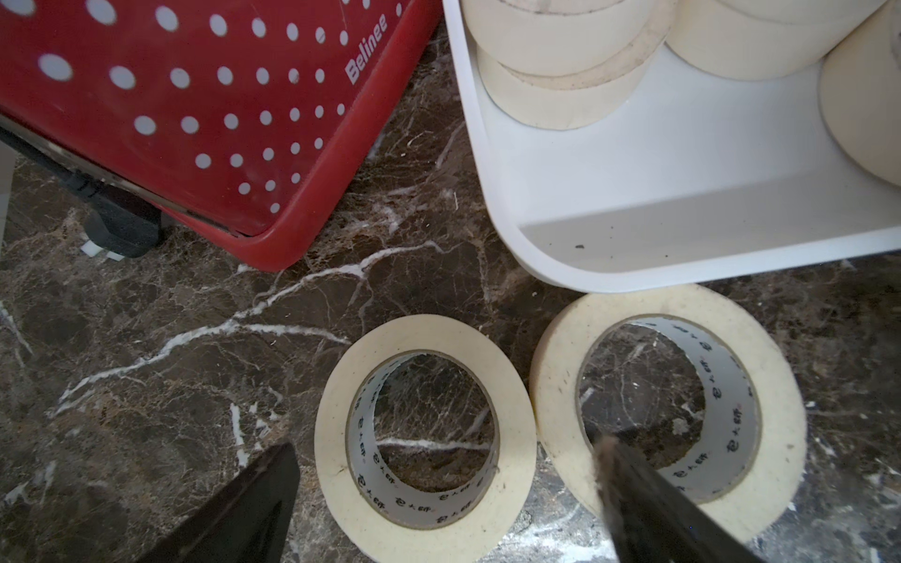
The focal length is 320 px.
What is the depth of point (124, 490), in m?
0.215
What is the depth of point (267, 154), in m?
0.163
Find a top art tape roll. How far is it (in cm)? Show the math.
Pixel: (401, 522)
Edge pixels: (314, 440), (535, 437)
Apparent size = √((535 - 314)² + (440 - 437)²) = 221 px
Actual size ≈ 11.4 cm
Depth = focal length × actual size / apparent size = 320 × 11.4 / 221 = 16.5 cm
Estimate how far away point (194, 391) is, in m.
0.221
